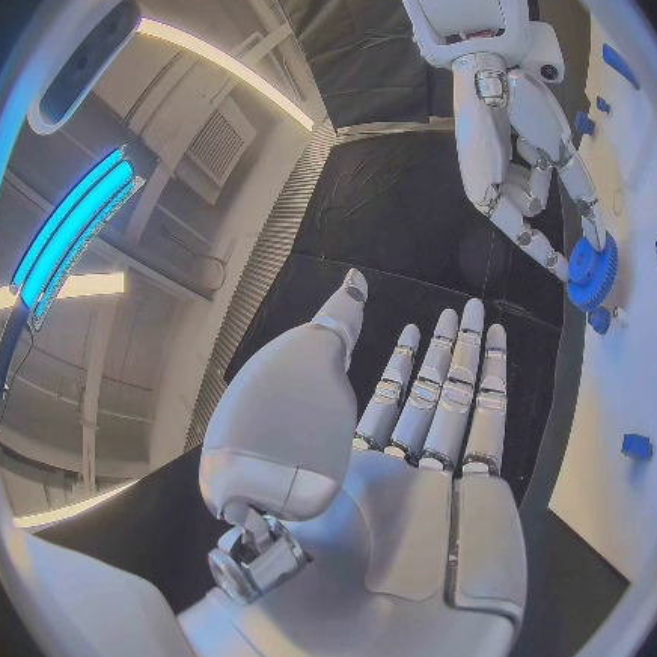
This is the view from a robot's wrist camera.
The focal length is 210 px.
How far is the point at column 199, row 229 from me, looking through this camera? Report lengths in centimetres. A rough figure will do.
167
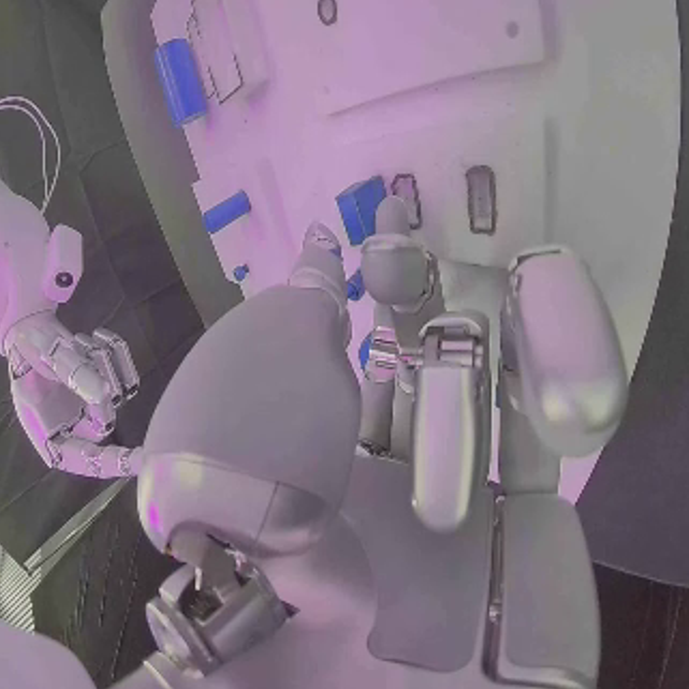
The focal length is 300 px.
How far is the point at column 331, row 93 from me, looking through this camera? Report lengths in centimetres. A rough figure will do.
12
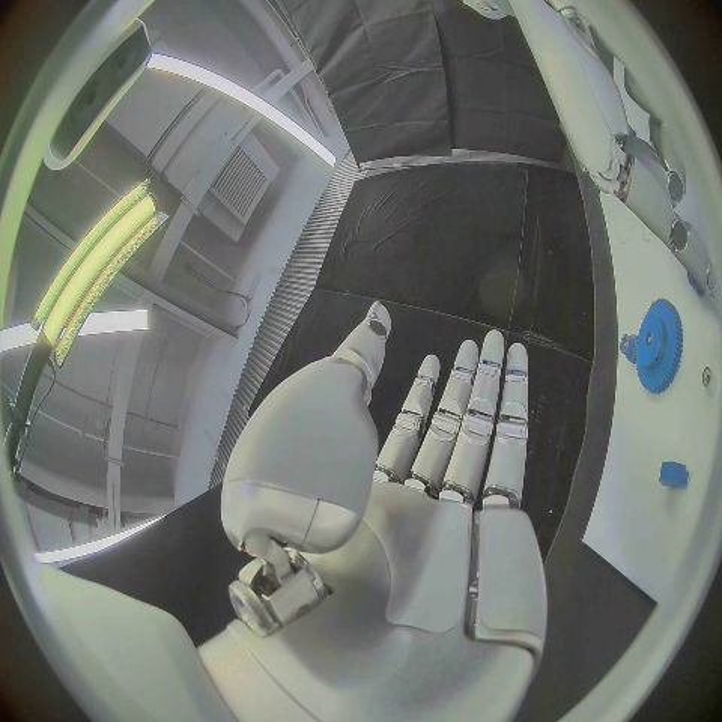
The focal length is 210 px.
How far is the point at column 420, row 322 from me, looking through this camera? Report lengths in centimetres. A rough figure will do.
77
